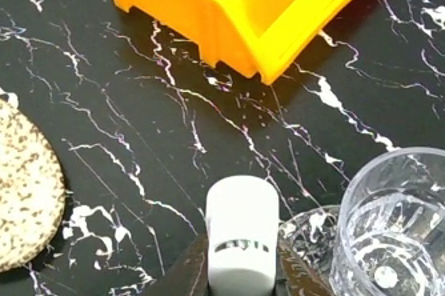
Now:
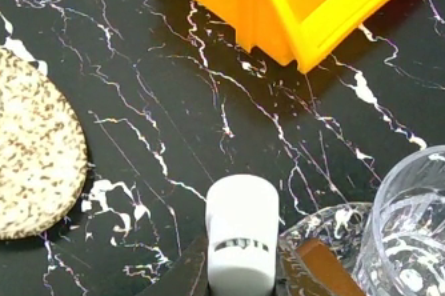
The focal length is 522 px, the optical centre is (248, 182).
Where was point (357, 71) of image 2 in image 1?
[320, 77]
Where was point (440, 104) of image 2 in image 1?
[402, 102]
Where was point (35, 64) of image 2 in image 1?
[5, 97]
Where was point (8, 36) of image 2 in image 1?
out of view
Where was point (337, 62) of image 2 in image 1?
[300, 69]
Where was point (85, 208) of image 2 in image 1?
[67, 235]
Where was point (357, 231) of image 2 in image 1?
[332, 233]
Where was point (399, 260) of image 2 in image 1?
[373, 258]
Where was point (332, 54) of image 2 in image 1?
[295, 62]
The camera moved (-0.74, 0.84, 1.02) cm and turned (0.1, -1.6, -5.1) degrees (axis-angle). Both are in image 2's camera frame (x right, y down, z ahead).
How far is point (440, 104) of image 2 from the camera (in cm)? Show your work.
Same point in image 1: (402, 102)
Lens distortion: small
Without the rotation = (402, 102) rotated by (-0.1, 1.6, 5.1) degrees = (424, 117)
Disparity in x = 424 - 440 = -16 px
Pixels from centre = 424 - 248 = 176 px
Depth = (focal length × move right - pixels from centre × move ahead) / disparity = (522 × (-0.74) - 176 × 1.02) / (-16) = (-386.28 - 179.52) / (-16) = -565.8 / (-16) = 35.4 cm
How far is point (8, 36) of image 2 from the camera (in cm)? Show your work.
Same point in image 1: out of view, so can't triangulate
Depth ≈ 38.4 cm
